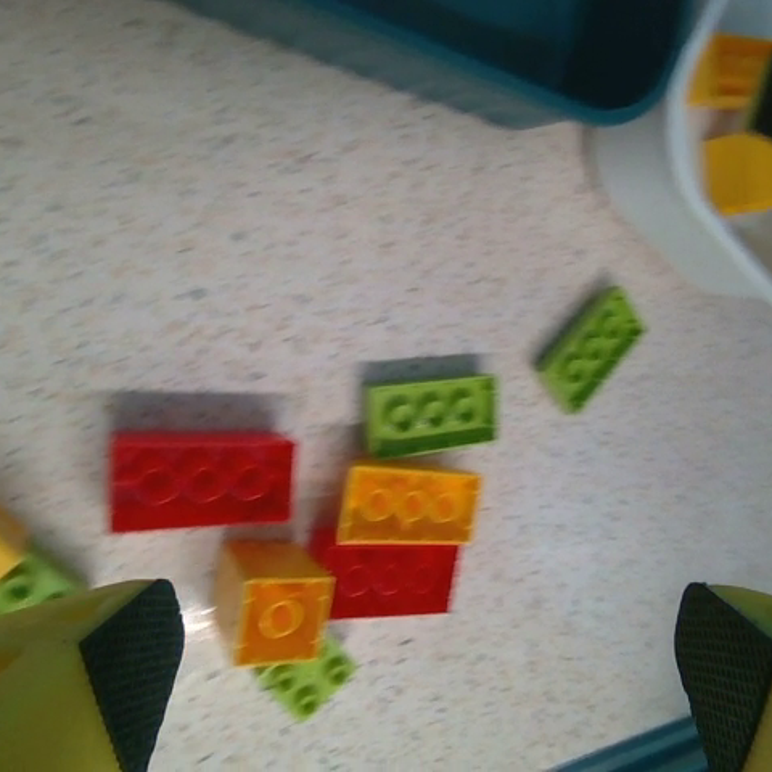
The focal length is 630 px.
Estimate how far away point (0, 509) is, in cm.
20.7
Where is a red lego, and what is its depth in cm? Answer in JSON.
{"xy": [174, 478], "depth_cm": 21.4}
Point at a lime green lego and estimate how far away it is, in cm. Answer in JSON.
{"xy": [299, 684], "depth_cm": 25.0}
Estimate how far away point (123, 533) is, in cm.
20.7
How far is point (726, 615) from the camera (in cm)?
8.0
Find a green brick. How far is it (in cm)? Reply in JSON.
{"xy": [592, 344], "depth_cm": 31.9}
